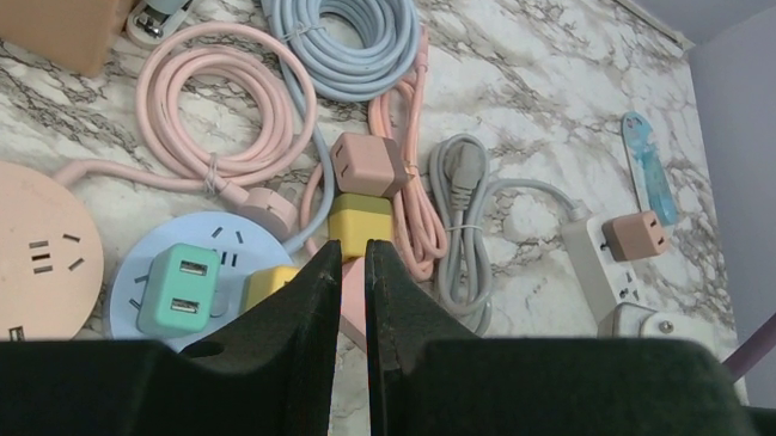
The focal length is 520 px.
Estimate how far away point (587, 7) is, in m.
0.685
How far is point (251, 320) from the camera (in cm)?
8.8
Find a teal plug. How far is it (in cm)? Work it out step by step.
Pixel: (179, 288)
Endpoints: (146, 285), (212, 298)
Size in pixels = √((212 - 146)² + (298 - 285)²) = 67 px
Physical size ≈ 3.3 cm
Depth = focal length × physical size / size in pixels = 520 × 3.3 / 67 = 25.6 cm
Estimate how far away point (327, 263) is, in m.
0.121
